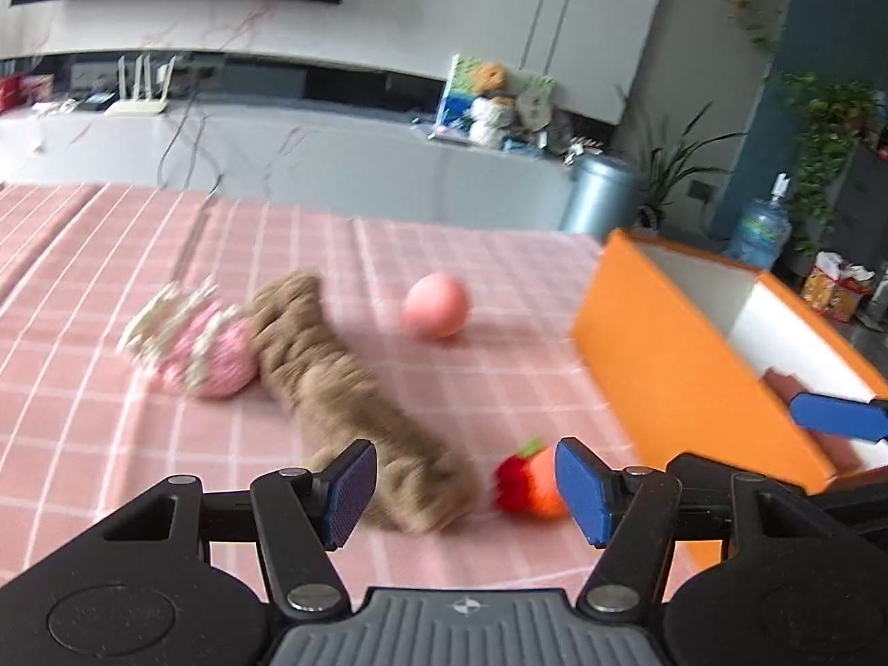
**Question:** The grey bin at pixel (600,194) doesn't move. Which direction in the frame, up or down, does the pink ball have to travel to reach it?
**Answer:** Up

**Question:** Is the pink ball narrow enough to grasp if the fingers open to 3 centimeters? Reply YES or NO.
**Answer:** NO

**Question:** Taking the orange box at pixel (654,378) as the fixed target, in which direction, right or left, must the brown plush headband travel within the frame?
**Answer:** Right

